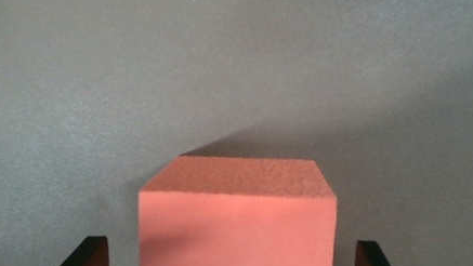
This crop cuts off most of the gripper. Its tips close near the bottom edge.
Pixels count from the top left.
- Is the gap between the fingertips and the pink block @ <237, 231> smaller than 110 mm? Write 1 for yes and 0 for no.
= 1
